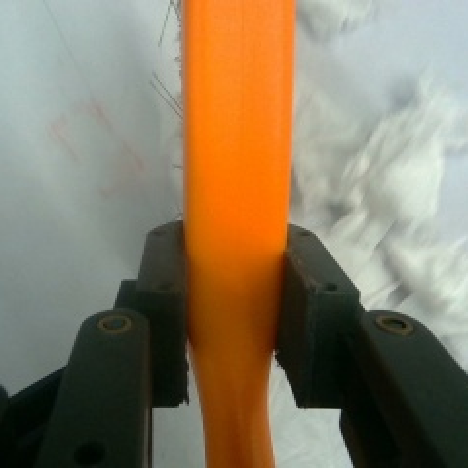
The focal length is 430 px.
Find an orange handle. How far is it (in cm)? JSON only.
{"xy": [238, 39], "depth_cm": 7.9}
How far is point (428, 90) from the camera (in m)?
0.205
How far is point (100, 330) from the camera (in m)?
0.070
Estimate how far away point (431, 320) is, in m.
0.192
